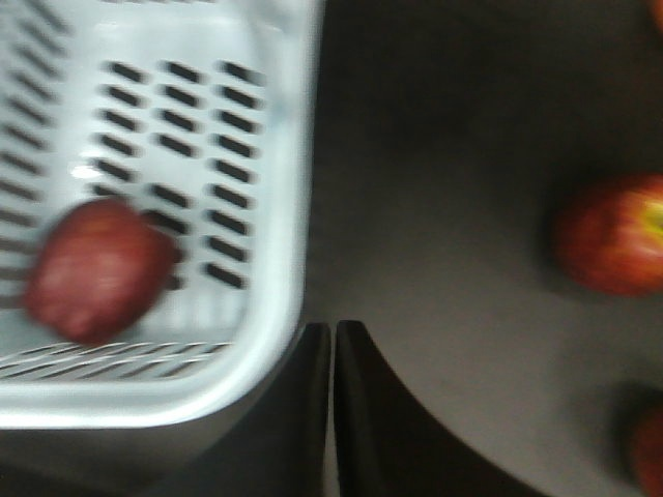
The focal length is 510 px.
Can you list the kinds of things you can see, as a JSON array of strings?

["red fruit", "white plastic basket", "dark gripper fingers", "dark grey surface"]

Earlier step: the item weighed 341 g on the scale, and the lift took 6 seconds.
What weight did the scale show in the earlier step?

The scale showed 341 g.

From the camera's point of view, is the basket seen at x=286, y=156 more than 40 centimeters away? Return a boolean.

False

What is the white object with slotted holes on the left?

A plastic basket

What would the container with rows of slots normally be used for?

It is normally used for holding or carrying small items, such as fruit.

